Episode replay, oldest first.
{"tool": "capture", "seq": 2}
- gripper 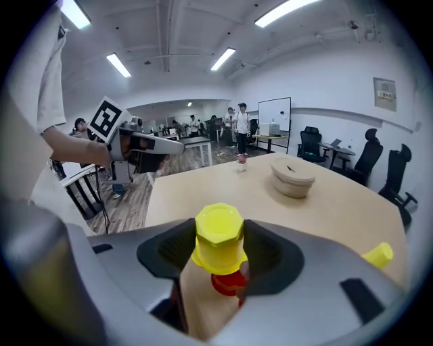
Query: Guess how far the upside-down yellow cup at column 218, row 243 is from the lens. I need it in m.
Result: Estimated at 0.07 m.
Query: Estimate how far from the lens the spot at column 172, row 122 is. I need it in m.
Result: Depth: 4.46 m.
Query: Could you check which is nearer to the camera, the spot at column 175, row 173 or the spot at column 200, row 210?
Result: The spot at column 200, row 210, I think.
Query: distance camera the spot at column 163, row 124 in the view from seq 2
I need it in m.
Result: Around 4.31 m.
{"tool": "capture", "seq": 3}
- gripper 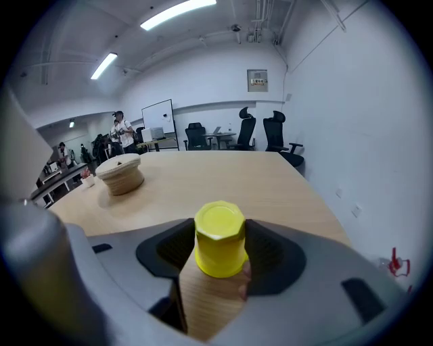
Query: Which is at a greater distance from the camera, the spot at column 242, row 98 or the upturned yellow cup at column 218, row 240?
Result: Looks like the spot at column 242, row 98.
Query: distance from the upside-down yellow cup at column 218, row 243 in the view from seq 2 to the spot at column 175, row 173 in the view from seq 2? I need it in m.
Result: I get 2.52 m.
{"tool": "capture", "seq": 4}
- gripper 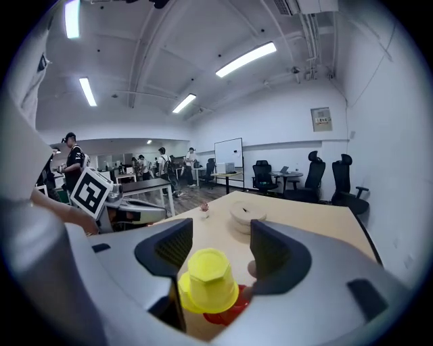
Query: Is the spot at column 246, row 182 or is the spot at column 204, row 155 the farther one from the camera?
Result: The spot at column 204, row 155 is further away.
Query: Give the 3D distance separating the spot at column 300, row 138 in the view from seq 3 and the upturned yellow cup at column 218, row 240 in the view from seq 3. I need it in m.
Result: It's about 2.08 m.
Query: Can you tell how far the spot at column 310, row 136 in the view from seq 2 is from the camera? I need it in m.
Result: The spot at column 310, row 136 in the view from seq 2 sits about 1.78 m away.
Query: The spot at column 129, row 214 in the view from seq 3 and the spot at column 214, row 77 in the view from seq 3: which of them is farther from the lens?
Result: The farther one is the spot at column 214, row 77 in the view from seq 3.
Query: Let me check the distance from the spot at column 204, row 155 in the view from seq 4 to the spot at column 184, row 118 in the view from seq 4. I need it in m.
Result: My estimate is 2.08 m.
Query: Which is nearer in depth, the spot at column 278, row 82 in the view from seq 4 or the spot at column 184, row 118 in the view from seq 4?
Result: The spot at column 278, row 82 in the view from seq 4 is nearer the lens.
